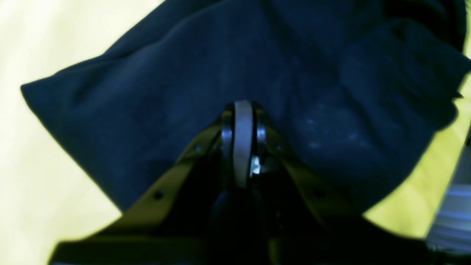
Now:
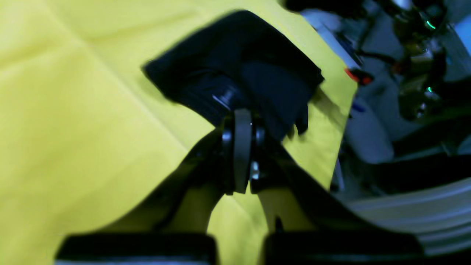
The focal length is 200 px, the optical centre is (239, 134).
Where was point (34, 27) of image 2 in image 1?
out of view
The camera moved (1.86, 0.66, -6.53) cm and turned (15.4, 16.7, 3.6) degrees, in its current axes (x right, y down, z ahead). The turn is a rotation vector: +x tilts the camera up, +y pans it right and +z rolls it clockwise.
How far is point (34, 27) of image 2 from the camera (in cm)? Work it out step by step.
Same point in image 1: out of view, so can't triangulate
Depth by eye: about 17.8 cm
